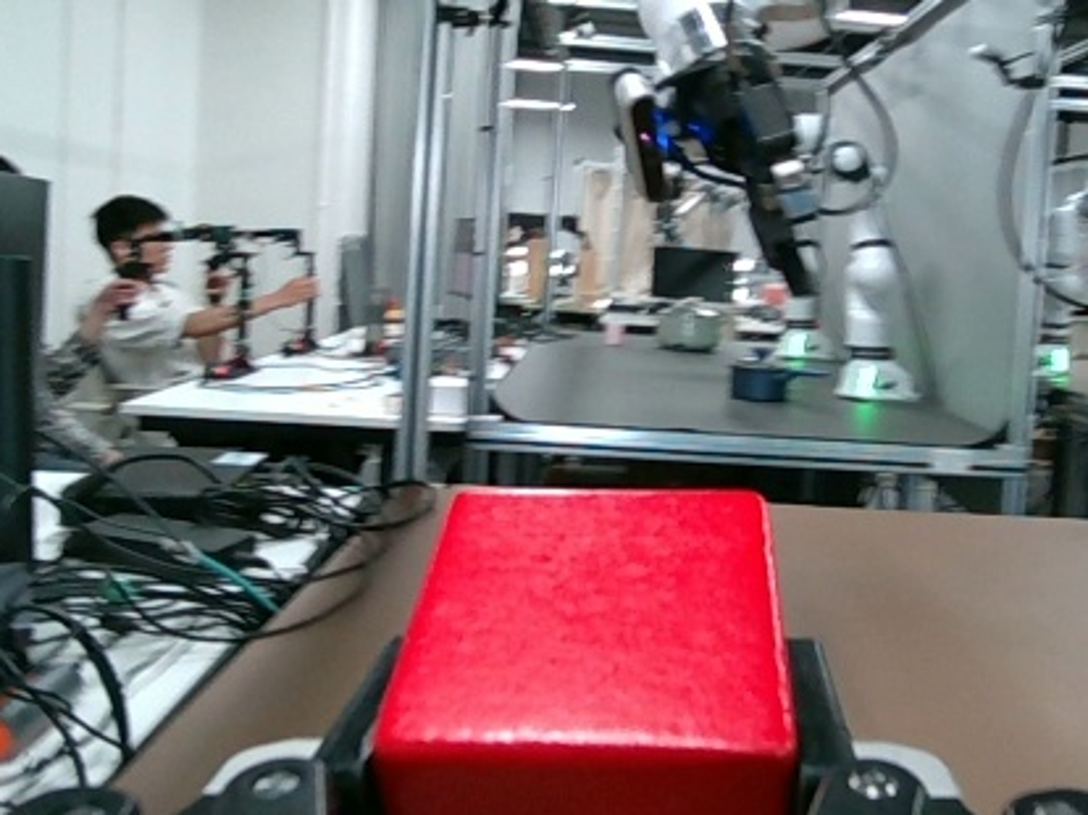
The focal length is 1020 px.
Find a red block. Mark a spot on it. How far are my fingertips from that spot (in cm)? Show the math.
Where the fingertips would meet: pixel (601, 691), depth ≈ 16.4 cm
Red block: pixel (589, 726), depth ≈ 12.1 cm
Forward = object depth − fingertip depth = 12.1 − 16.4 = -4.3 cm
Right of the fingertips ≈ 0.1 cm
Down from the fingertips ≈ -1.2 cm
Distance = √(forward² + right² + down²) = √((-4.3)² + 0.1² + (-1.2)²) = 4.5 cm
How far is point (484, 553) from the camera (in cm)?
14.5
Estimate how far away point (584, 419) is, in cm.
232.0
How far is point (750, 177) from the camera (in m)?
0.895
